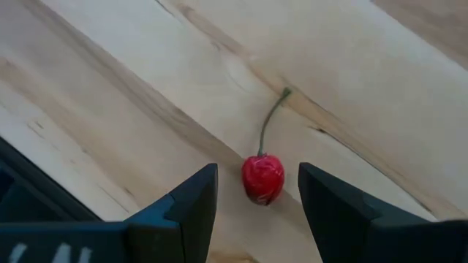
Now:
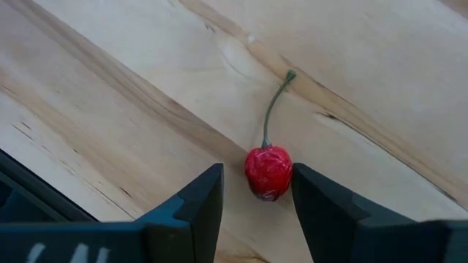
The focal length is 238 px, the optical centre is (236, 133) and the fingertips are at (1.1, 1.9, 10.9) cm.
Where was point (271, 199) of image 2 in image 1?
[264, 203]
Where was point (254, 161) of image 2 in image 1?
[250, 168]
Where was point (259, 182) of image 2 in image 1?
[254, 187]
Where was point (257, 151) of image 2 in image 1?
[253, 159]
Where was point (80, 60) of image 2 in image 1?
[93, 66]
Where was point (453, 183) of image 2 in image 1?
[428, 195]
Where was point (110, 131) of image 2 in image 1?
[117, 134]
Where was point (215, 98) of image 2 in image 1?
[217, 109]
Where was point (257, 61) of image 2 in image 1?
[257, 78]
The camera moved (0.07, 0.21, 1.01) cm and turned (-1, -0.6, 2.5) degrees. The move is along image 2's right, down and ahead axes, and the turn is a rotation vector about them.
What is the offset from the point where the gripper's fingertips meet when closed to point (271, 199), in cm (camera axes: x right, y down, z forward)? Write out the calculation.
Same point in image 1: (264, 203)
Lens distortion: small
Without the rotation = (264, 203) rotated by (1, 0.6, -2.5) degrees = (269, 197)
Disparity in x = 269 - 271 = -2 px, too small to triangulate
Depth ~ 10.6 cm
Right of the camera = (x - centre x) * depth / focal length = (271 - 236) * 10.6 / 238 = 1.6 cm
Down from the camera = (y - centre y) * depth / focal length = (199 - 133) * 10.6 / 238 = 2.9 cm
Offset = (right, down, depth) - fingertips = (1.6, 2.9, 10.6) - (1.1, 1.9, 10.9) = (0.5, 1.0, -0.3) cm
Between the fingers? yes
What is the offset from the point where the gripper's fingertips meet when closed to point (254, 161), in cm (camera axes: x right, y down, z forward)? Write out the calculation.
Same point in image 1: (250, 168)
Lens distortion: small
Without the rotation = (250, 168) rotated by (1, 0.6, -2.5) degrees = (254, 163)
Disparity in y = 163 - 161 = 2 px, too small to triangulate
Depth ~ 10.3 cm
Right of the camera = (x - centre x) * depth / focal length = (254 - 236) * 10.3 / 238 = 0.8 cm
Down from the camera = (y - centre y) * depth / focal length = (161 - 133) * 10.3 / 238 = 1.2 cm
Offset = (right, down, depth) - fingertips = (0.8, 1.2, 10.3) - (1.1, 1.9, 10.9) = (-0.3, -0.7, -0.6) cm
Between the fingers? yes
